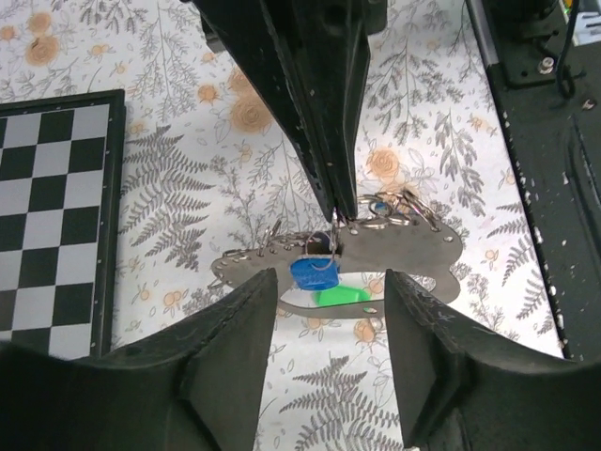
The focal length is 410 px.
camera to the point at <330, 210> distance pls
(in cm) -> Approx. 16.3 cm.
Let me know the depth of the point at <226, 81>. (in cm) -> Approx. 42.7 cm.
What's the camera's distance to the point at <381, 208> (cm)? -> Approx. 17.5 cm.
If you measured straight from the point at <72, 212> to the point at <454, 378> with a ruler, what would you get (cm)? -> Approx. 40.3 cm.
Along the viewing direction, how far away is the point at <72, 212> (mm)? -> Approx. 388 mm.
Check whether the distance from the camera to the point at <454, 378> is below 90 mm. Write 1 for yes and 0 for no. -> 1
